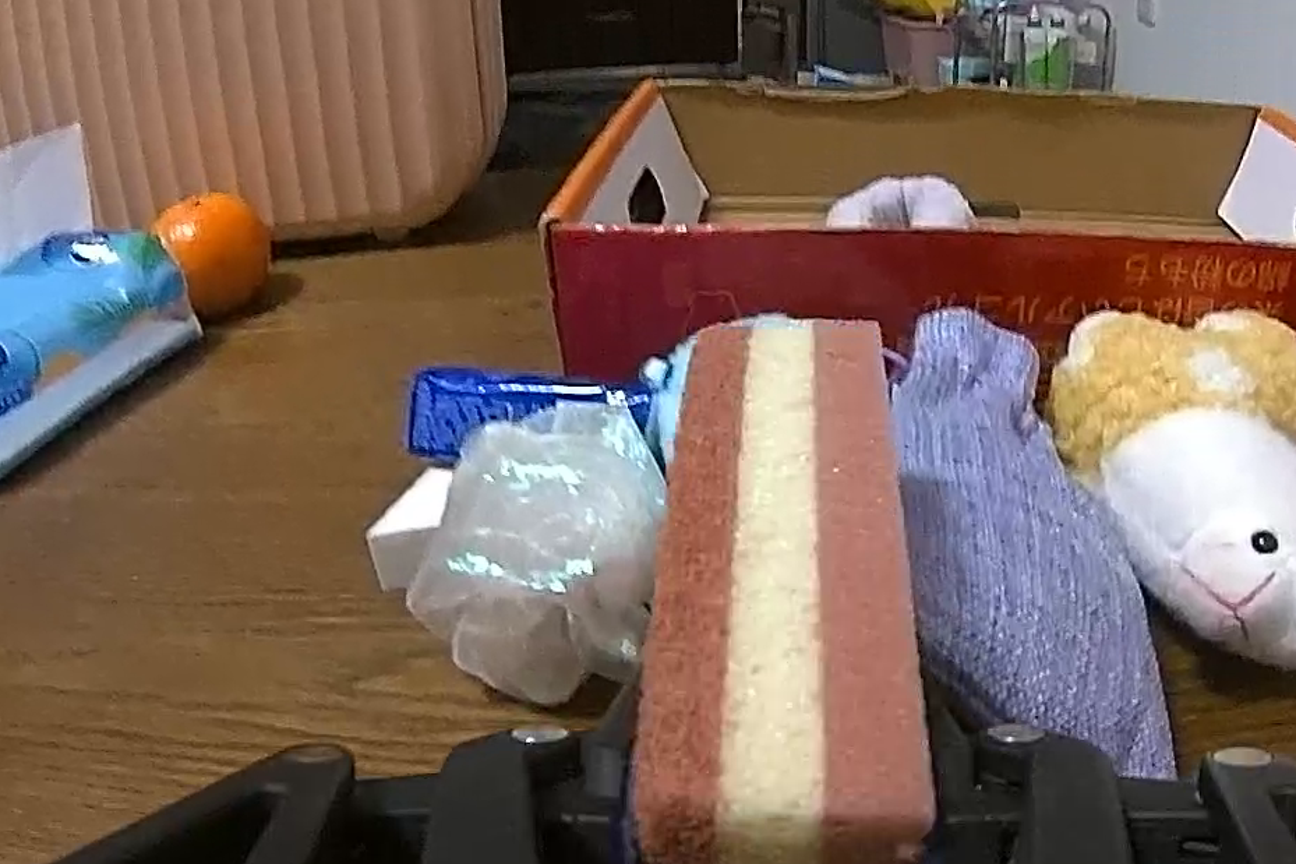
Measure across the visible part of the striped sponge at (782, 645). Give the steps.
True size ≈ 3.1 cm
Endpoints: (644, 648), (915, 644)
Size in the image = √((915 - 644)² + (648 - 644)²) = 271 px
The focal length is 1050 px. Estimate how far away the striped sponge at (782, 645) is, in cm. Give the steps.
Depth = focal length · true size / size in the image = 1050 · 3.1 / 271 = 12.0 cm
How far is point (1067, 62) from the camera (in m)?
1.871
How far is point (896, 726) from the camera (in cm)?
10.7
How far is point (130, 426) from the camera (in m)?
0.355
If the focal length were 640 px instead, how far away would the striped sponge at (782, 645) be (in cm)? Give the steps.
Depth = focal length · true size / size in the image = 640 · 3.1 / 271 = 7.3 cm
